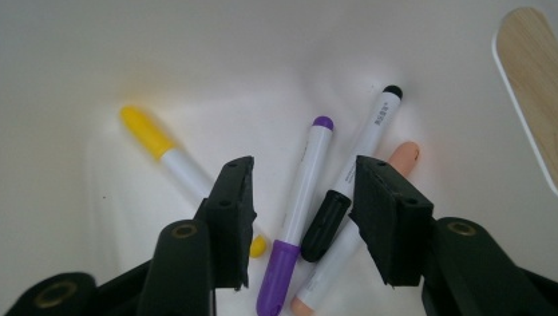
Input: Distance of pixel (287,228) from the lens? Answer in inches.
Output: 7.4 inches.
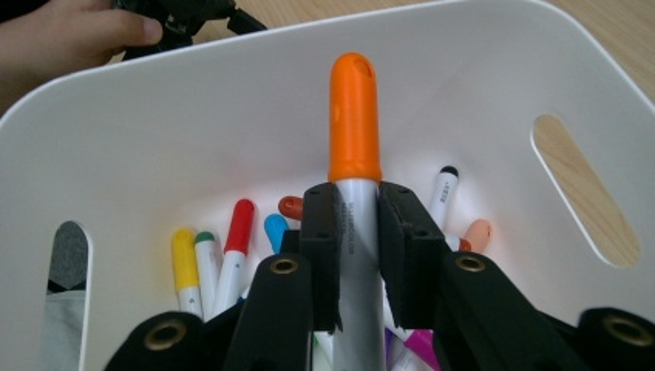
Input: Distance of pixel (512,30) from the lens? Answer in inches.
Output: 6.7 inches.
